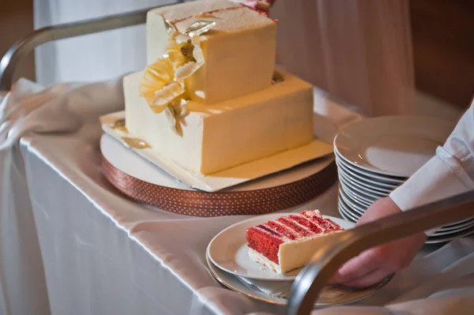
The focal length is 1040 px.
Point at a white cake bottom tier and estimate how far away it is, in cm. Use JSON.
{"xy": [226, 125], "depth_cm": 173.4}
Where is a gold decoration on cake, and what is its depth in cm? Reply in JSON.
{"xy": [174, 73], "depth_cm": 174.7}
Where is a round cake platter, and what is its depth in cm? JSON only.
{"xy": [216, 202], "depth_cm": 168.7}
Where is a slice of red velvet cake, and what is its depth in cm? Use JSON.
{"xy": [288, 240], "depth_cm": 149.7}
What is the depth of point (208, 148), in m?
1.73
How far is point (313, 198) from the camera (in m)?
1.75
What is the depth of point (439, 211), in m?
1.35
